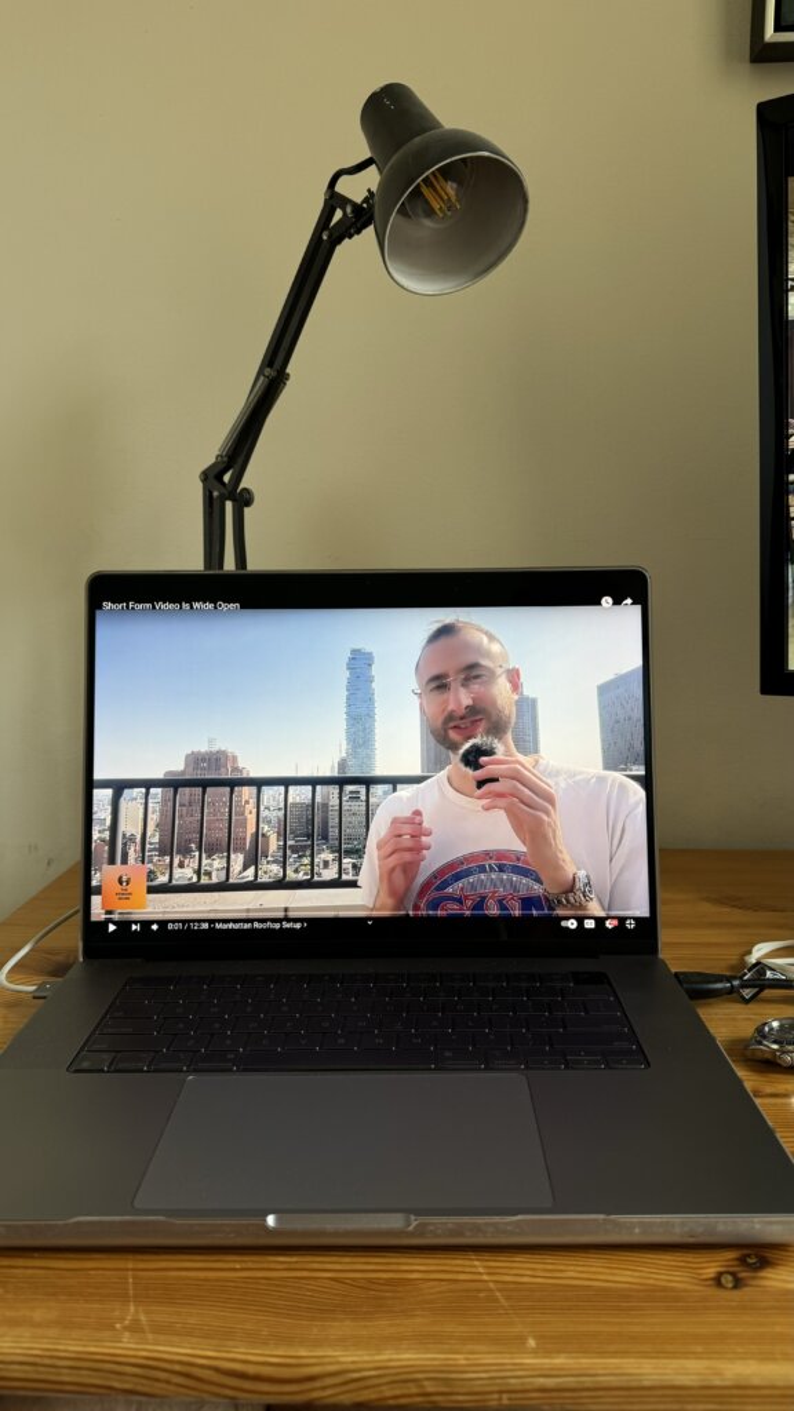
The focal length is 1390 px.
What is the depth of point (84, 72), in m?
1.046
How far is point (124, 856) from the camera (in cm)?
85.2
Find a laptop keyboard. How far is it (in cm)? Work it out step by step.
Position in the image: (361, 1021)
Edges: (91, 1035), (625, 1021)
Apparent size = sqrt((625 - 91)^2 + (1035 - 1021)^2) = 534 px
Real size ≈ 28.9 cm
Distance from the camera = focal length * real size / apparent size = 1390 * 28.9 / 534 = 75.2 cm
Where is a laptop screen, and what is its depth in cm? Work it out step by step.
Position in the image: (367, 764)
Edges: (88, 768), (647, 759)
Apparent size = sqrt((647 - 88)^2 + (768 - 759)^2) = 559 px
Real size ≈ 34.7 cm
Distance from the camera = focal length * real size / apparent size = 1390 * 34.7 / 559 = 86.3 cm
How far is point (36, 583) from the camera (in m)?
1.091
